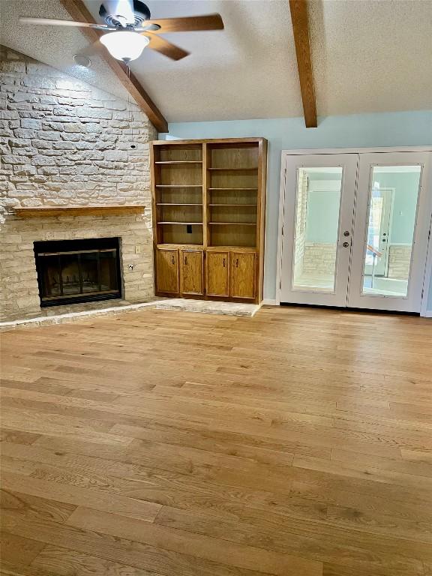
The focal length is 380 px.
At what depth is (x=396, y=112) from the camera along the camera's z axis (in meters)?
4.78

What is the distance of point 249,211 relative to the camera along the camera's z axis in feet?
18.3

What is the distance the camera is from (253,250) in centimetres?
536

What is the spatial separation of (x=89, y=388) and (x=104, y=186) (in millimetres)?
3032

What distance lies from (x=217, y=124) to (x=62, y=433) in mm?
4527

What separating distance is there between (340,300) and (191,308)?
2108 mm

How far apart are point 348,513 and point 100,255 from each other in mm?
4523

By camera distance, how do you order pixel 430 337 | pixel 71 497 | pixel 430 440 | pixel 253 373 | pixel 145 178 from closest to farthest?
pixel 71 497
pixel 430 440
pixel 253 373
pixel 430 337
pixel 145 178

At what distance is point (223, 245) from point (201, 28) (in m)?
3.17

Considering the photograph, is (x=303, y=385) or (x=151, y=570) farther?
(x=303, y=385)

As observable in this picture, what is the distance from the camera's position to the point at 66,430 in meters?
2.58

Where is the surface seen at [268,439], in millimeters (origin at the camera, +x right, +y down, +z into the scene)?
(340, 977, 2461)

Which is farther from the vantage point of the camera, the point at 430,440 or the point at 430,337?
the point at 430,337

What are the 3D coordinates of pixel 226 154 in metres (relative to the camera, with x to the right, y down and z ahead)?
(0.16, -1.92, 5.53)

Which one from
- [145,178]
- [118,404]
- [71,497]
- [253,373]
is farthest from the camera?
[145,178]

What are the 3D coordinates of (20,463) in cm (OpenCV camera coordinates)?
(-115, 103, 225)

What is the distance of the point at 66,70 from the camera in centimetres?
461

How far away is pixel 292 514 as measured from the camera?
6.15 ft

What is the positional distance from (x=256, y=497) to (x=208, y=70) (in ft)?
14.5

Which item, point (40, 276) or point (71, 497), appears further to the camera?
point (40, 276)

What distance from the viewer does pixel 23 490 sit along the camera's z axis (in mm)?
2049

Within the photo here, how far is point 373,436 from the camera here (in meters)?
2.51

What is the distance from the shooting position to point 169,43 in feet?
10.5
